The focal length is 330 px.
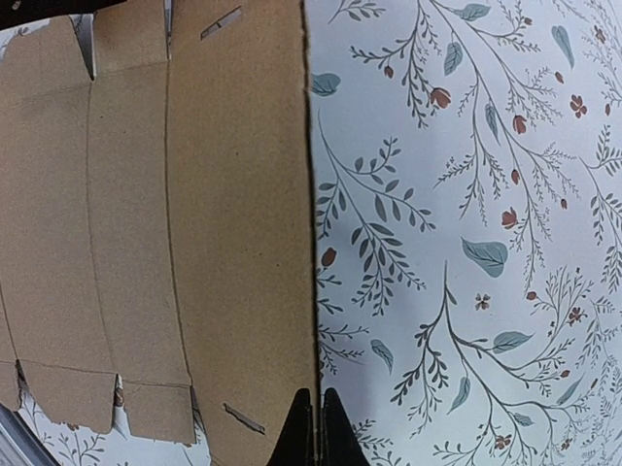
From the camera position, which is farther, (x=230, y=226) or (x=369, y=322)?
(x=369, y=322)

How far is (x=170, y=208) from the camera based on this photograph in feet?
0.483

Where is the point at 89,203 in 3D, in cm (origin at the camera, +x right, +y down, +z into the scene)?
(-11.7, -1.5, 14.7)

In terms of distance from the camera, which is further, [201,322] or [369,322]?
[369,322]

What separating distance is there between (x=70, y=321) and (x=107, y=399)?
53 mm

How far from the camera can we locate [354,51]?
0.152m

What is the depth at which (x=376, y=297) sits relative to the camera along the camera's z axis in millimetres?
165

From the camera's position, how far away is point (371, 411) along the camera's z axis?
173mm

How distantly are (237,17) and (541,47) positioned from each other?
186mm

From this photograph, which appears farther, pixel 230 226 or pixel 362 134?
pixel 362 134

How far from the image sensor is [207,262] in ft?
0.436

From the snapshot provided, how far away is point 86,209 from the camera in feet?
0.481

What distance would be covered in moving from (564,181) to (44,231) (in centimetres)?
31.2

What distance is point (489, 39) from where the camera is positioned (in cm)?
15.4

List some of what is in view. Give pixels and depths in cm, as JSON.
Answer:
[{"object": "flat cardboard", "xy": [233, 194], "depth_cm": 11.9}]

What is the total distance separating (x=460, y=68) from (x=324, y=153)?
92 mm

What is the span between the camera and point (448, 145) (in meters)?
0.159

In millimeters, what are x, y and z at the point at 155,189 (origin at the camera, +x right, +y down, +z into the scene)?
(-76, -20, 148)
